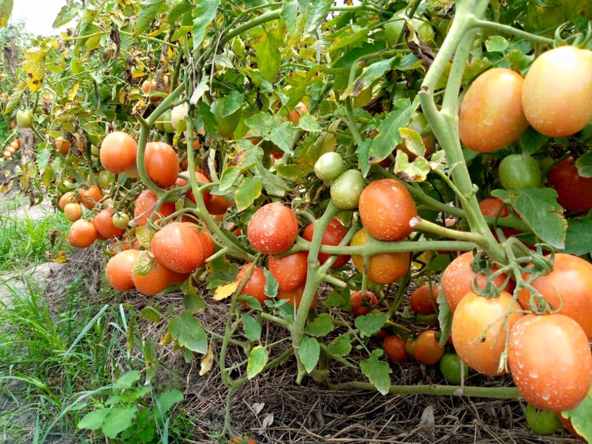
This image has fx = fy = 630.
- Which sits further from the lens, the ripe red tomato located at (480, 325) or the green unripe tomato located at (519, 172)?
- The green unripe tomato is the more distant one.
- I'd like the distance from the camera to the spot at (533, 178). Report lengths in centimeters. Round it.
- The camera is 58 cm from the spot at (533, 178).
- What is the distance between the camera and the blemished tomato located at (492, 111) in centimeters? Round it.
- 50 cm.
- What's the range from the camera to the broad green leaf located at (189, 333) in centimeters? Round it.
- Approximately 77 cm.
